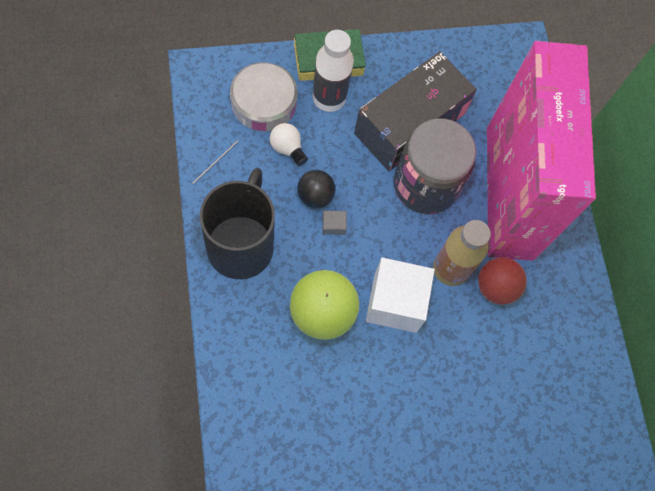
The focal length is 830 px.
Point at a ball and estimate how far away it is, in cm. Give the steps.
Location: (316, 189)
Edges: (316, 169), (316, 208)
Size in the image = 208 - 169 = 39 px
Real size ≈ 4.6 cm
Distance from the camera = focal length * real size / size in the image = 830 * 4.6 / 39 = 97.9 cm
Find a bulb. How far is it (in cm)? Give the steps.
Location: (288, 142)
Edges: (278, 125), (298, 166)
Size in the image = sqrt((298 - 278)^2 + (166 - 125)^2) = 46 px
Real size ≈ 5.5 cm
Distance from the camera = focal length * real size / size in the image = 830 * 5.5 / 46 = 99.2 cm
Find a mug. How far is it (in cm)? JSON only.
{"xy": [238, 227], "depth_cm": 101.2}
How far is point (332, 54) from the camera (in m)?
0.964
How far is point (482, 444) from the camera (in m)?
0.951
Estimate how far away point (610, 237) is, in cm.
149.2
